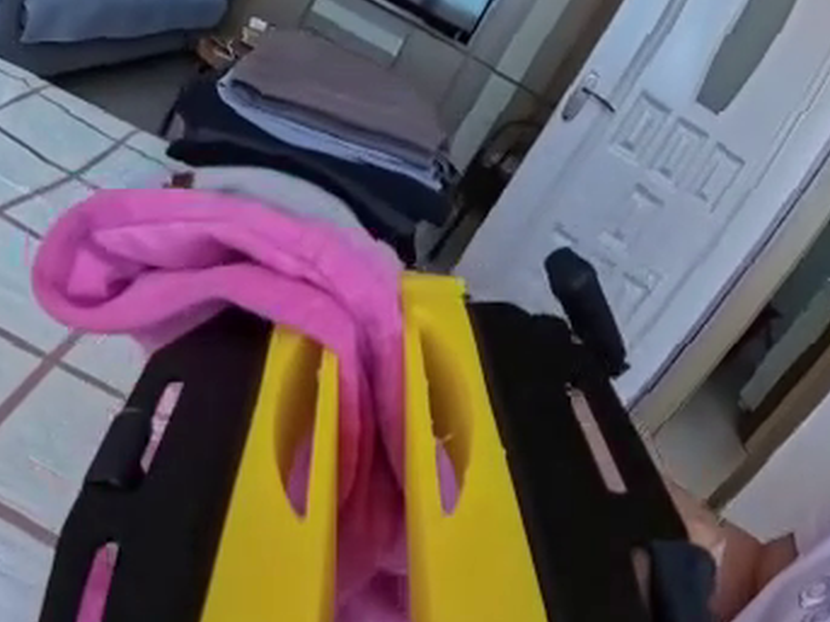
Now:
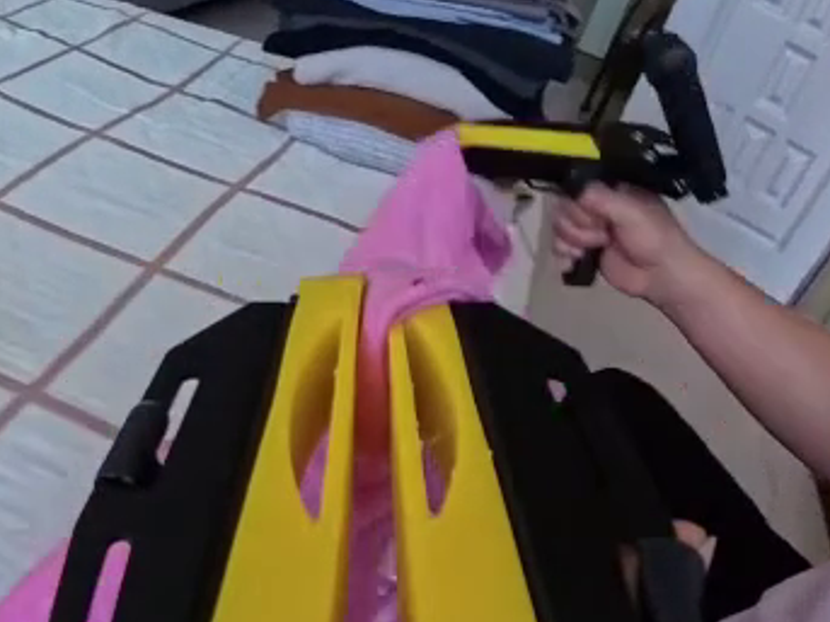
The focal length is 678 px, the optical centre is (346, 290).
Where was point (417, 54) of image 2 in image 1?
[308, 181]
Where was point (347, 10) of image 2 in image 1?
[250, 133]
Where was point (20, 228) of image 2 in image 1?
out of view
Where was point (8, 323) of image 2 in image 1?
out of view
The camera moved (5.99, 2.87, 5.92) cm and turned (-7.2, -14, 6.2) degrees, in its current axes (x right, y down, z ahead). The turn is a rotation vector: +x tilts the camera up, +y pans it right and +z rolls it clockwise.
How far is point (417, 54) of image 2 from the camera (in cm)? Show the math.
Match in image 1: (308, 181)
Lens distortion: small
With the camera's turn undone = (308, 181) rotated by (7.2, 14, -6.2) degrees = (459, 85)
Disparity in x = 459 - 417 = 42 px
Pixels from centre = 459 - 346 = 113 px
Depth = (focal length · move right - pixels from centre · move ahead) / disparity = (678 · 5.99 - 113 · 5.92) / 42 = (4061.22 - 668.96) / 42 = 3392.26 / 42 = 80.8 cm
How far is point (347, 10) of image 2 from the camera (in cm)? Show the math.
Match in image 1: (250, 133)
Lens distortion: too large to triangulate
Depth ≈ 78.1 cm
